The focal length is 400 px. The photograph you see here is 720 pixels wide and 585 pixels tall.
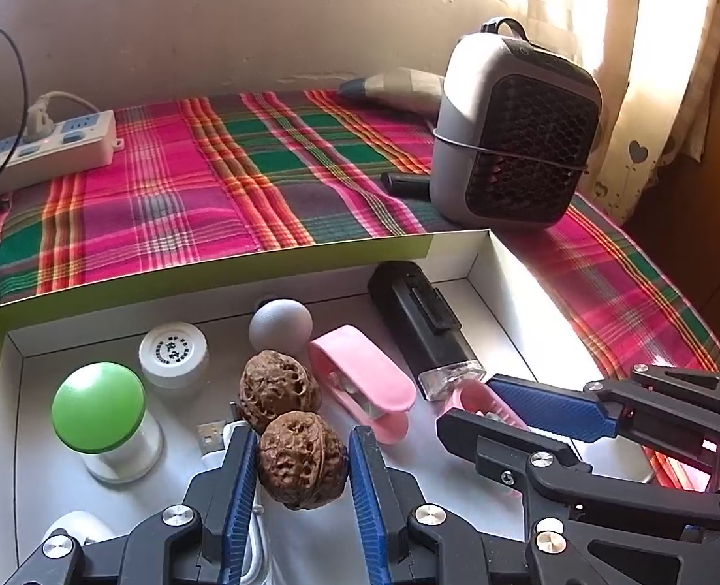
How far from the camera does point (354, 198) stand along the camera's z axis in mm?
265

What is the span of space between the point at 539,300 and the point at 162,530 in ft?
0.577

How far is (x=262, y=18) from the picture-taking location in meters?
0.384

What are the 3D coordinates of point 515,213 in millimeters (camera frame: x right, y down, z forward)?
(107, -55, 259)

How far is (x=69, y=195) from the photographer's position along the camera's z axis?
0.740 feet

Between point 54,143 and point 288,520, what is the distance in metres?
0.317

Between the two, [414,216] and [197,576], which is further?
[414,216]

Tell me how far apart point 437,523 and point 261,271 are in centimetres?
12.1

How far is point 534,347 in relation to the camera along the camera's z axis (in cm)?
18.5

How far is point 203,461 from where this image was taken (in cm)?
12.2

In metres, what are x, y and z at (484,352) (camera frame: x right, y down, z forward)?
(0.062, 0.028, 0.190)

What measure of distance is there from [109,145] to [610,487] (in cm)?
36.6

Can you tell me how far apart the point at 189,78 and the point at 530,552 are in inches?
19.84

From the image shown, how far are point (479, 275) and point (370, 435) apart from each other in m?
0.134

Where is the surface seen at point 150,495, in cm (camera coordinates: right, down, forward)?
(-7.1, 6.9, 11.2)

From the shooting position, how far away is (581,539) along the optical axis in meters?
0.067

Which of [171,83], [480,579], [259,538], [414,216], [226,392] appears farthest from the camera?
[171,83]

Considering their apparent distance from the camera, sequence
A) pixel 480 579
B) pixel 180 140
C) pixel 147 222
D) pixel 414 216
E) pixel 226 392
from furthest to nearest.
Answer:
pixel 180 140, pixel 414 216, pixel 147 222, pixel 226 392, pixel 480 579

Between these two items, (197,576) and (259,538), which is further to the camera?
(259,538)

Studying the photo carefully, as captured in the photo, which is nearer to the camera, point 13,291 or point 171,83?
point 13,291

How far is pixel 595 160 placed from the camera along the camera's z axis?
408mm

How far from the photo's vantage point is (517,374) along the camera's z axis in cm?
18.5

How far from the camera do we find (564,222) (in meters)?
0.324
